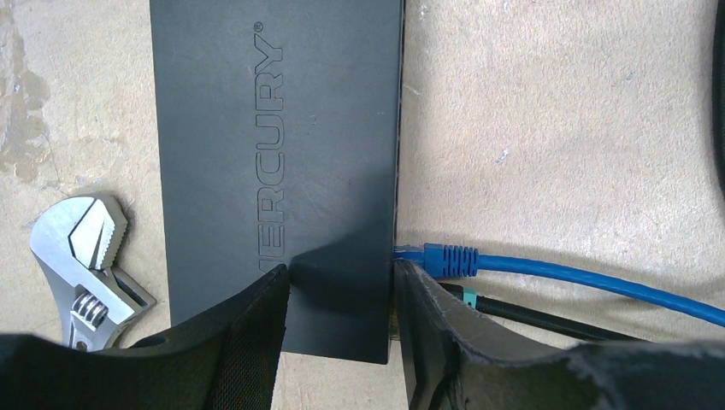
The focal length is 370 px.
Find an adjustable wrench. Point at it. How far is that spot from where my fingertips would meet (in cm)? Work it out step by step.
Where the fingertips would meet: pixel (348, 268), depth ≈ 14.8 cm
Adjustable wrench: pixel (76, 234), depth ≈ 17.9 cm
Forward = object depth - fingertip depth = 17.9 - 14.8 = 3.1 cm
Right of the fingertips ≈ -13.6 cm
Down from the fingertips ≈ -1.1 cm
Distance = √(forward² + right² + down²) = √(3.1² + (-13.6)² + (-1.1)²) = 14.0 cm
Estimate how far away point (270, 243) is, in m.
0.148
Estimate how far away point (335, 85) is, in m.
0.134
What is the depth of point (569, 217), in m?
0.153
